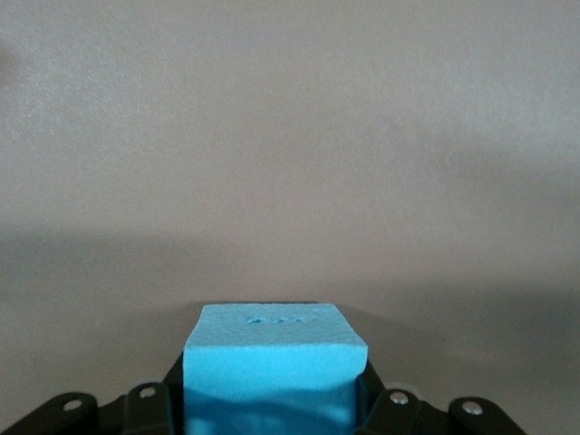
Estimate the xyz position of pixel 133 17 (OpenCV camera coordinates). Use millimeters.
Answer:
(-71, -91, 177)

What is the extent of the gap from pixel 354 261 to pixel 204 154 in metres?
0.087

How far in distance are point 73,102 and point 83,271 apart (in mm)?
78

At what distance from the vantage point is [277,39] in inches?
7.05

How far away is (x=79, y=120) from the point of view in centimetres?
17.9

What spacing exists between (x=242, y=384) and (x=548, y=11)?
213mm

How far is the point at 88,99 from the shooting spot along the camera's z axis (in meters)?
0.179

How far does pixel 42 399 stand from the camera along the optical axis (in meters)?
0.186

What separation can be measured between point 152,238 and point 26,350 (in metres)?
0.081

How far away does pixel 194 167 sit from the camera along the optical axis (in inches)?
7.15

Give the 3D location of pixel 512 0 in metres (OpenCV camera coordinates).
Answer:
(0.106, -0.103, 0.180)

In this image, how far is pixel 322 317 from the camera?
0.501 ft

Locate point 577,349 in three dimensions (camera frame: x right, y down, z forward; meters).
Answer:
(0.147, 0.068, 0.190)

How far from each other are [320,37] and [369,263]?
0.109m

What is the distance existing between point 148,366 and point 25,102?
13.6 cm

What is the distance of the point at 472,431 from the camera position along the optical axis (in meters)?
0.094

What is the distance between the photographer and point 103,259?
0.183 m

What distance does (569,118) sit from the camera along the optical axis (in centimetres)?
18.4
